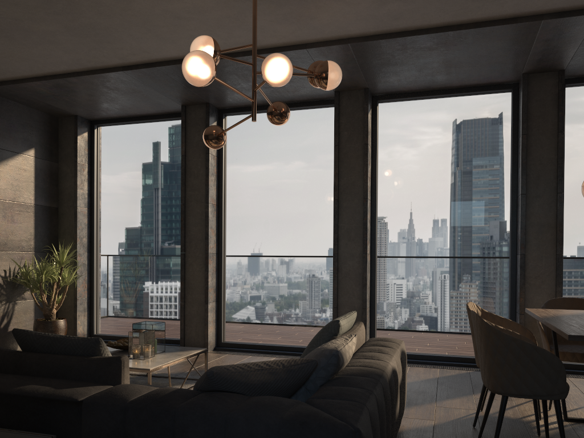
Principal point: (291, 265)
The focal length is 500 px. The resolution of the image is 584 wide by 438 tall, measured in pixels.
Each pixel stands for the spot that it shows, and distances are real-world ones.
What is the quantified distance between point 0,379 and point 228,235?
13.7ft

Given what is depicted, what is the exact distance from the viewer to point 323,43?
4.43 m

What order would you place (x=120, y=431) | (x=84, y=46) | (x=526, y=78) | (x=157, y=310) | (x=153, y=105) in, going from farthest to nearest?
(x=157, y=310)
(x=153, y=105)
(x=526, y=78)
(x=84, y=46)
(x=120, y=431)

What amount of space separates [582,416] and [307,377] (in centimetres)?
259

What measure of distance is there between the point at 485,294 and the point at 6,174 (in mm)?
5654

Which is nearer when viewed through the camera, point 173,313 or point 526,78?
point 526,78

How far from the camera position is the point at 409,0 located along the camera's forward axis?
3729 mm

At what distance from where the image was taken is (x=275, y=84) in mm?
2980

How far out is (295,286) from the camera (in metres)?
6.05

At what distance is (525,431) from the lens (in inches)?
132

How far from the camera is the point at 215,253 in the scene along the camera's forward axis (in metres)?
6.24

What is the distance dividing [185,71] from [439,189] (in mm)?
3589

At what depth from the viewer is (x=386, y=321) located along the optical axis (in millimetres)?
5736

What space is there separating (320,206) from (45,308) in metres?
3.51

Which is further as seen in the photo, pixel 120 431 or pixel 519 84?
pixel 519 84

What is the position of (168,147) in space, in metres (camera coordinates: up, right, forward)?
(1.53, -1.61, 6.55)

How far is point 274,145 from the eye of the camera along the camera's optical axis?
6.12m

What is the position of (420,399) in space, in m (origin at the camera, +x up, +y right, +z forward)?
(-1.10, 1.05, 4.11)

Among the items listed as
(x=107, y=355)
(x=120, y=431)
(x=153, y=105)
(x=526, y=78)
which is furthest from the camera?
(x=153, y=105)

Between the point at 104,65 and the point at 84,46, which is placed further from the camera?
the point at 104,65

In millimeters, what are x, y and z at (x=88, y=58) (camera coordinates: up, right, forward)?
(1992, -1965, 4853)

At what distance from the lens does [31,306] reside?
6.33 m

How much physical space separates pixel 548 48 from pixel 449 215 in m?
1.83
